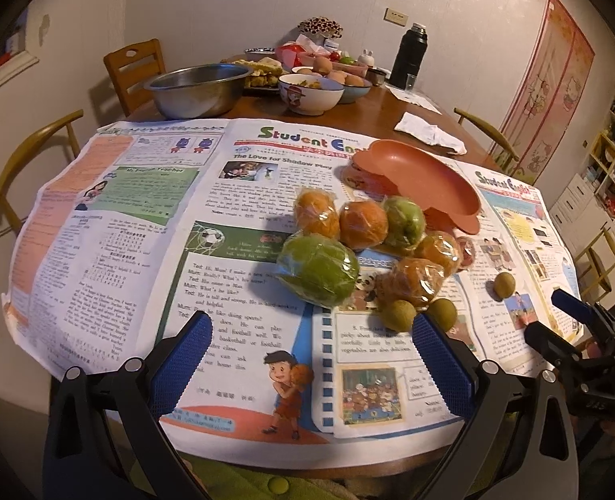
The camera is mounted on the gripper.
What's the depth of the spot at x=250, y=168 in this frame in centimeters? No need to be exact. About 25 cm from the camera.
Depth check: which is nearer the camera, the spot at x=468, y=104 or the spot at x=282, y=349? The spot at x=282, y=349 is closer to the camera.
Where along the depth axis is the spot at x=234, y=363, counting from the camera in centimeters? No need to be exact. It's about 13 cm away.
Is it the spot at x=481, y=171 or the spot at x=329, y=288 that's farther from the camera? I'd go with the spot at x=481, y=171.
